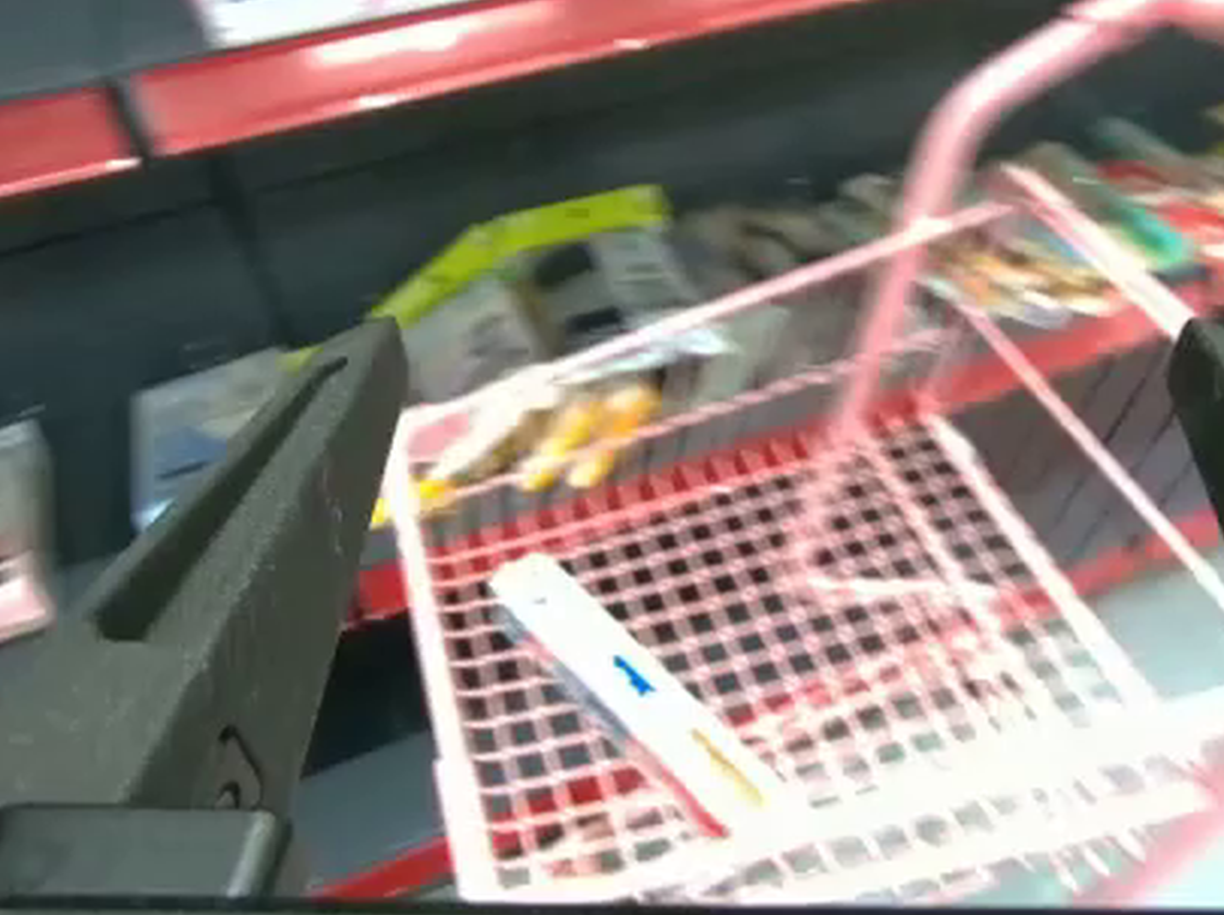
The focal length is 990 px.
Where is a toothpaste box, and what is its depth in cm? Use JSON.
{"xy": [693, 753], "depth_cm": 50.0}
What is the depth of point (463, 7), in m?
0.506
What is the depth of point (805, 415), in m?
0.840
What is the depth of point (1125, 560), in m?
1.218
